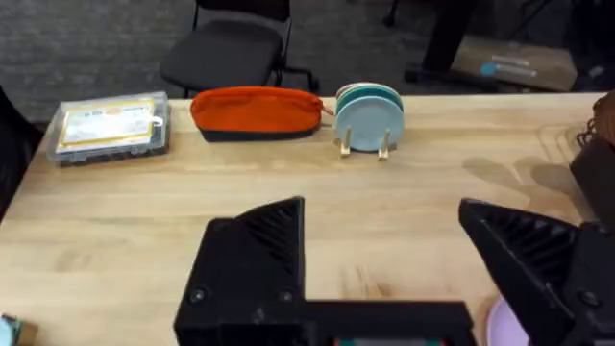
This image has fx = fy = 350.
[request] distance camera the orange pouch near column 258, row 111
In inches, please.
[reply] around 24.2 in
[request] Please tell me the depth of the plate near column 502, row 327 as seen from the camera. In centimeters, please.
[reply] around 48.0 cm
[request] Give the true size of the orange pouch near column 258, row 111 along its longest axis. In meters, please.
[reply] around 0.235 m
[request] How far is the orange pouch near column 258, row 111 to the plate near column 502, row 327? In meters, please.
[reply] around 0.497 m
